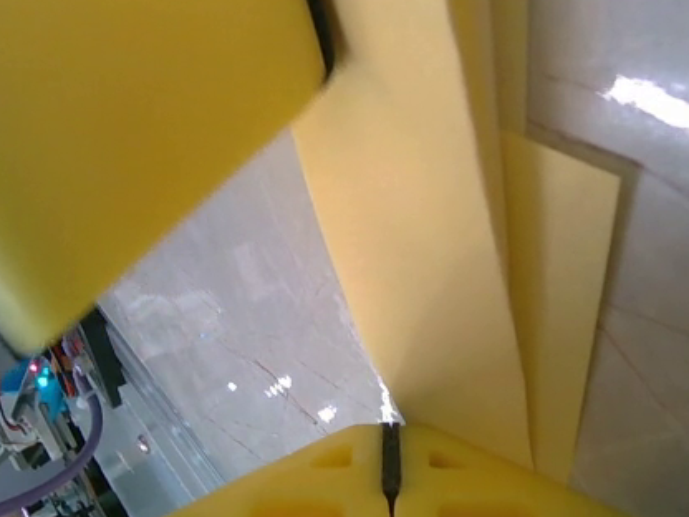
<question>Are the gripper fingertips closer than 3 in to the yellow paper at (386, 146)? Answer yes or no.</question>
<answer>yes</answer>
